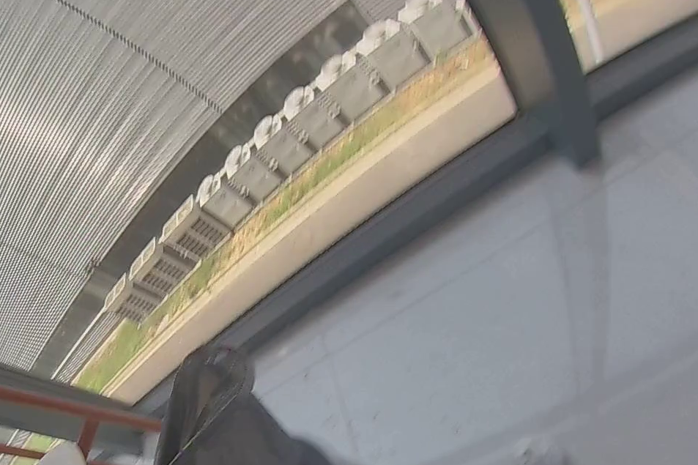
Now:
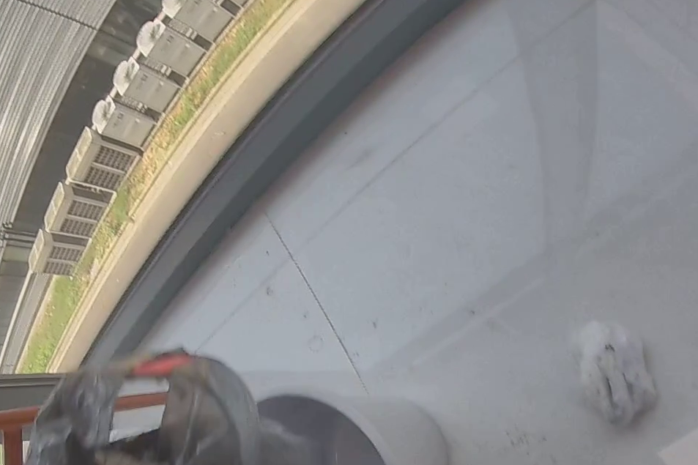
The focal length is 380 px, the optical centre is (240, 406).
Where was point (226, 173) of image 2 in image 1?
[297, 282]
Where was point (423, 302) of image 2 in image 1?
[412, 405]
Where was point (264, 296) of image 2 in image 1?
[303, 380]
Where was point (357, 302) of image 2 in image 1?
[366, 397]
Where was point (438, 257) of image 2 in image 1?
[429, 375]
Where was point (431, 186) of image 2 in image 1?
[436, 323]
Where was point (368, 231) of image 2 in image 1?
[386, 348]
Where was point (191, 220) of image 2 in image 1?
[263, 309]
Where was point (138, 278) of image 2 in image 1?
[211, 342]
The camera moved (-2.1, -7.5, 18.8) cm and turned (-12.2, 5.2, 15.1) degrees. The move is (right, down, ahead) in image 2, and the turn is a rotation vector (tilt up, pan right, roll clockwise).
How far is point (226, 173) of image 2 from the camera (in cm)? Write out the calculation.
In image 1: (297, 282)
Lens distortion: too large to triangulate
Depth ≈ 62.4 cm
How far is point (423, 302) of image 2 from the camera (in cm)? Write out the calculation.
In image 1: (412, 405)
Lens distortion: too large to triangulate
Depth ≈ 47.1 cm
